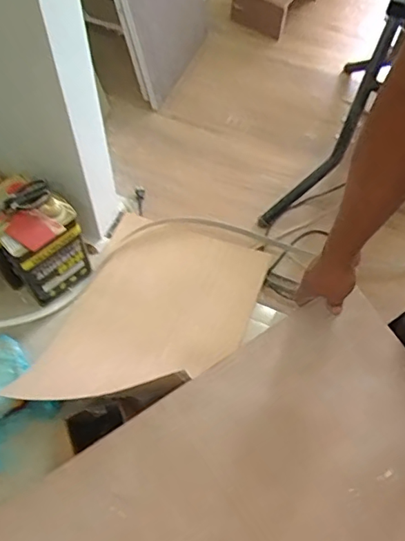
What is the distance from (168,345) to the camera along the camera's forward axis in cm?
116.2

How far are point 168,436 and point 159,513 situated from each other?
0.108 meters

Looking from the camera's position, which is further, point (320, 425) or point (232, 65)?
point (232, 65)

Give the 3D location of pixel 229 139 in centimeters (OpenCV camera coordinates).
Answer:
(8.0, -39.3, 157.6)

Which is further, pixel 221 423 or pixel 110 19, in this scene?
pixel 110 19

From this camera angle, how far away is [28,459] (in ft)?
3.355

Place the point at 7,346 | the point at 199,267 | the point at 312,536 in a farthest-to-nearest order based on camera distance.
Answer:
the point at 199,267 → the point at 7,346 → the point at 312,536

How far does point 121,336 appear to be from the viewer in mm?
1141

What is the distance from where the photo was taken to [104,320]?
1.160 meters

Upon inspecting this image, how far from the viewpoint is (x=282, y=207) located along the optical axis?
1.314m

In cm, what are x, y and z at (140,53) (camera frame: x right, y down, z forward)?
(-17.1, -57.5, 140.2)

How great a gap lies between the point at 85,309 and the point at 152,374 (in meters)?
0.232

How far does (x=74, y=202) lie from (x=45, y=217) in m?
0.151

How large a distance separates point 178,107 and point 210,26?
1.040ft

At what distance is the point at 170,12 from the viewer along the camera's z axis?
4.886ft

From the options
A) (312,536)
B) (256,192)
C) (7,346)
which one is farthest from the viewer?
(256,192)

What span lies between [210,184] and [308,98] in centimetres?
43.7

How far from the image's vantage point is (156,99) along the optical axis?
1500 millimetres

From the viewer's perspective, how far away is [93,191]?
122.5 centimetres

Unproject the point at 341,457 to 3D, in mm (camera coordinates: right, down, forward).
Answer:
(196, 265, 675)

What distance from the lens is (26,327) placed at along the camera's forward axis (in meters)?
1.167

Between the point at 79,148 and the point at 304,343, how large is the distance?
68.0cm
